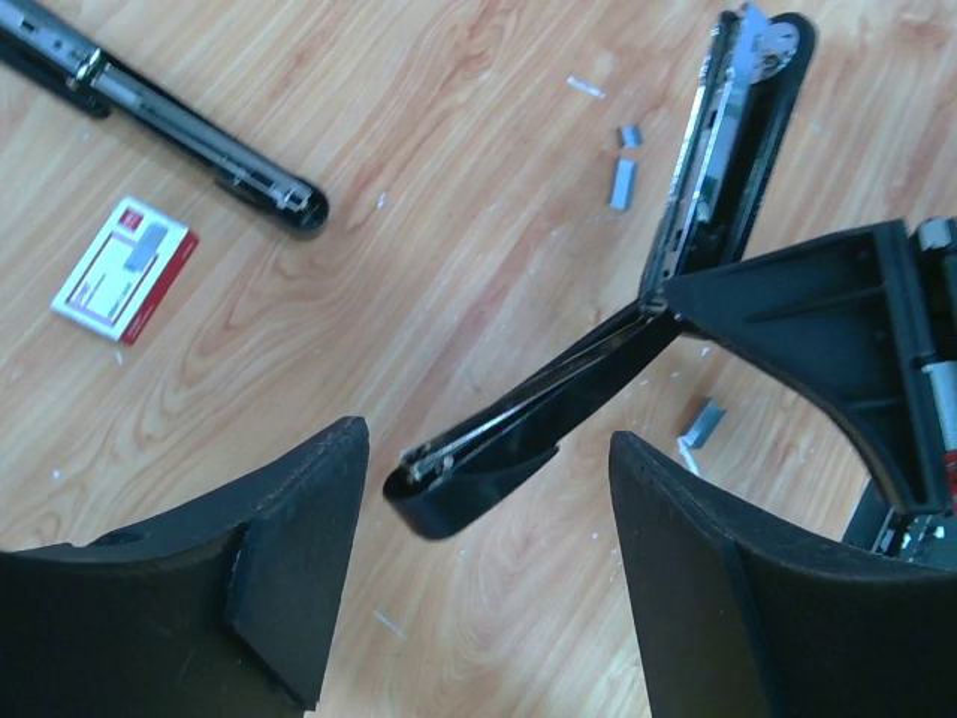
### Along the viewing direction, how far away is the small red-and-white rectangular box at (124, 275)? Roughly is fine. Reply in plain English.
From the lens, the small red-and-white rectangular box at (124, 275) is about 297 mm away.

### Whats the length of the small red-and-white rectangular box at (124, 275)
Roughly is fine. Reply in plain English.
Measured end to end, the small red-and-white rectangular box at (124, 275) is approximately 68 mm.

